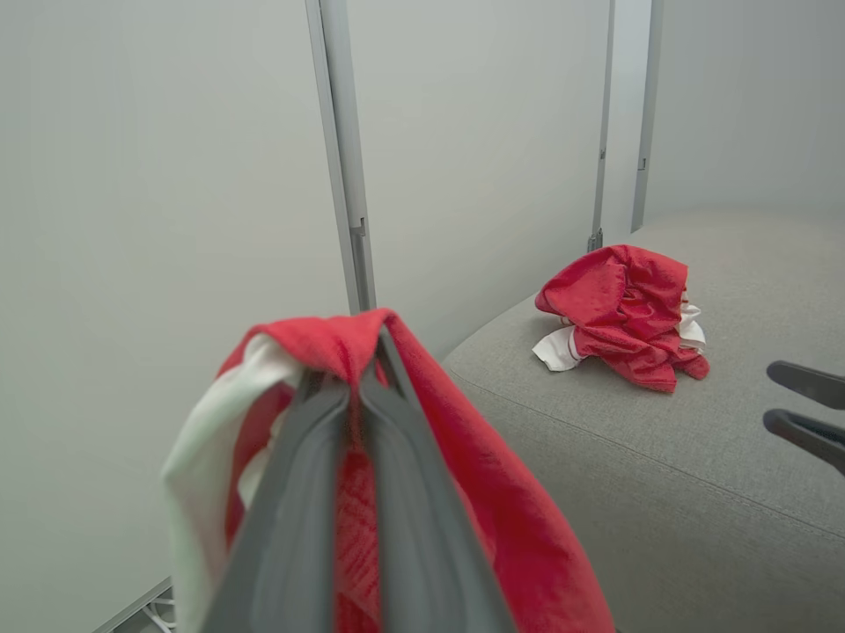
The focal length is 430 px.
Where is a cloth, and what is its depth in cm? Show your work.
Location: (617, 291)
Edges: (615, 370), (638, 248)
Apparent size = sqrt((638 - 615)^2 + (370 - 248)^2) = 124 px
Physical size ≈ 13.7 cm
Distance = focal length * physical size / apparent size = 430 * 13.7 / 124 = 47.5 cm
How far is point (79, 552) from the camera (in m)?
0.538
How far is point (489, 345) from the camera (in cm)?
60.8
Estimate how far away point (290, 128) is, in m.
0.633
